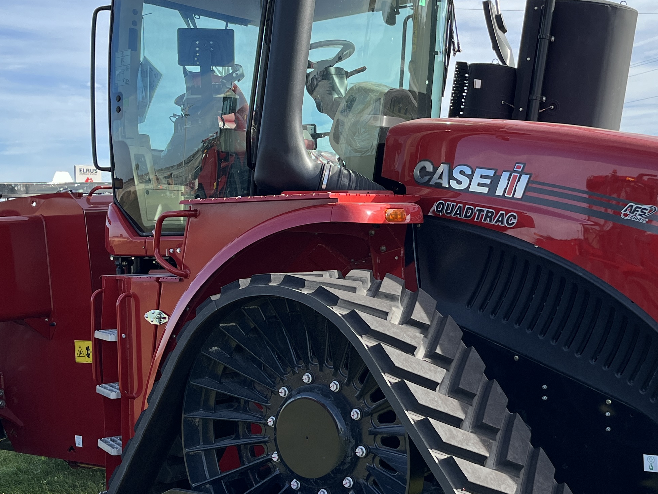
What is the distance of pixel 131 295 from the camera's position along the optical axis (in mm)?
4007

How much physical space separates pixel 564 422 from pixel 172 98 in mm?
2156

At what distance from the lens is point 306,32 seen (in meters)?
3.38

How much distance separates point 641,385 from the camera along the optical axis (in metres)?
2.89

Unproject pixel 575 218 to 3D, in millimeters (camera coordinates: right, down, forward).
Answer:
(738, -86, 2964)

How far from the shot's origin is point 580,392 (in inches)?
118

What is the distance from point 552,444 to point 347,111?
1.44 meters

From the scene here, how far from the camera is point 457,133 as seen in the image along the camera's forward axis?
10.9 ft

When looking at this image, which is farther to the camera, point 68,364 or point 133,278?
point 68,364

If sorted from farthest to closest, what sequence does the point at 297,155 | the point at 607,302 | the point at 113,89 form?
the point at 113,89
the point at 297,155
the point at 607,302

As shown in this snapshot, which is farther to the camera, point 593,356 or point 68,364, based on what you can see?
point 68,364

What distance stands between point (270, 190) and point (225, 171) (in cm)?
49

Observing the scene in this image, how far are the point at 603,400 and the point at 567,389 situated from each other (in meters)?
0.11

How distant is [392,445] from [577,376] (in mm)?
596

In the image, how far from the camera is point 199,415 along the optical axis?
11.0 feet

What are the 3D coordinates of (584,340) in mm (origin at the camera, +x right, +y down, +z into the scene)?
(769, 279, 2980)

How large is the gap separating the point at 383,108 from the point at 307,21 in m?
0.57

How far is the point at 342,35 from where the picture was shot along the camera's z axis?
148 inches

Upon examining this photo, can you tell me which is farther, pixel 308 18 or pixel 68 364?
pixel 68 364

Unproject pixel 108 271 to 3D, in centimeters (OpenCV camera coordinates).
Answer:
(-108, 12, 491)

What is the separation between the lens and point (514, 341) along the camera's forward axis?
308 centimetres

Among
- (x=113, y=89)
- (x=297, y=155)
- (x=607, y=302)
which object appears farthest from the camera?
(x=113, y=89)

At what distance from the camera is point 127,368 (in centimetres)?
409
